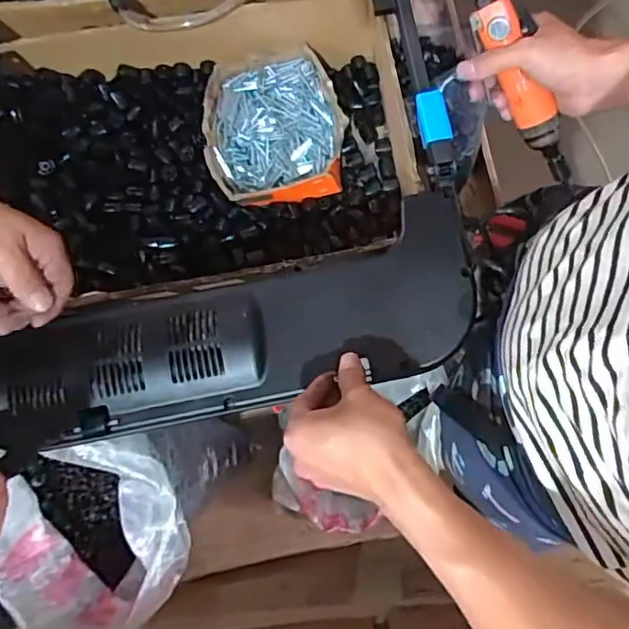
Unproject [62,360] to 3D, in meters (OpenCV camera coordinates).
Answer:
(-0.232, 0.037, 0.591)

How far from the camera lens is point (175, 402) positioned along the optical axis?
21.52 inches

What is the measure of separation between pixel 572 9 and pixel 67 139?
182.7 centimetres

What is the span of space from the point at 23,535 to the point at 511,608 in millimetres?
548

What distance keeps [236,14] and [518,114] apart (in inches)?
14.52

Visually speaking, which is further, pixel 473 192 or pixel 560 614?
pixel 473 192

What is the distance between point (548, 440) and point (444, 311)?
6.82 inches

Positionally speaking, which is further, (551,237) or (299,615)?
(299,615)

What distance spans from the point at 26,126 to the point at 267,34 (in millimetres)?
312

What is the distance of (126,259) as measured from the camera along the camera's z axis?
71.3 cm

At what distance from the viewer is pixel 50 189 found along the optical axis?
0.722 meters

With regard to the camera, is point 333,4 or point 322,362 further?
point 333,4

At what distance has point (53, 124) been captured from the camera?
2.409 ft

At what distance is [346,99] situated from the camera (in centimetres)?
75.4

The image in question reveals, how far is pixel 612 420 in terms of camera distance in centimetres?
30.1

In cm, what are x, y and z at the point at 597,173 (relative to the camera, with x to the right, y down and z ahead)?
(59.7, -29.7, 110.4)

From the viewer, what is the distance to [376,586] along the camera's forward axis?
0.882 meters

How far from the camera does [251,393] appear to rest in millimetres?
542

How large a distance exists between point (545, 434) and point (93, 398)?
1.275 ft

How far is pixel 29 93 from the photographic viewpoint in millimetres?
730

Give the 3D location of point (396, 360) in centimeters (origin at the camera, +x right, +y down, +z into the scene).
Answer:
(7.8, 3.9, 52.5)

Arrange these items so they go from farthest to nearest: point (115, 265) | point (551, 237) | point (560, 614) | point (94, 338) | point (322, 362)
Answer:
point (115, 265) → point (94, 338) → point (322, 362) → point (551, 237) → point (560, 614)

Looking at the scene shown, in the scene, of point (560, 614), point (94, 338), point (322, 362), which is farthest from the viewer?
point (94, 338)
